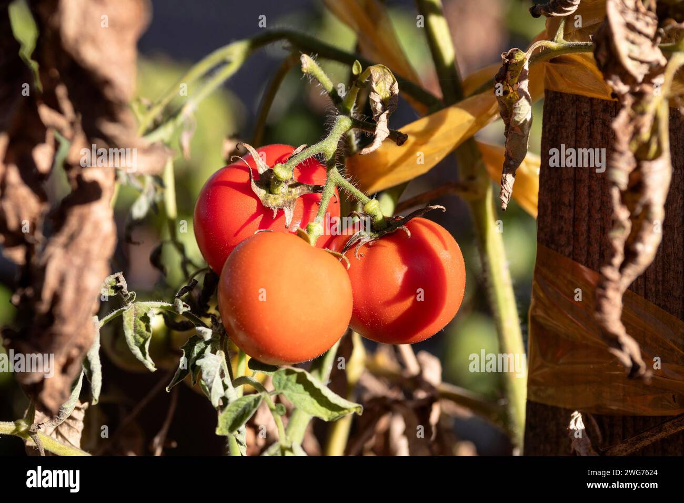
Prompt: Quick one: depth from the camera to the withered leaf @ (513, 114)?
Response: About 17.3 inches

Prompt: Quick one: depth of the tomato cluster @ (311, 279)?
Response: About 17.0 inches

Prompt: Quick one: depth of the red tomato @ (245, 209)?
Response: About 18.3 inches

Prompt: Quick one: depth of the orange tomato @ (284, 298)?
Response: About 16.9 inches

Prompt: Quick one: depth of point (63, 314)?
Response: About 16.1 inches

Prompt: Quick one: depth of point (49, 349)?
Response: About 16.2 inches

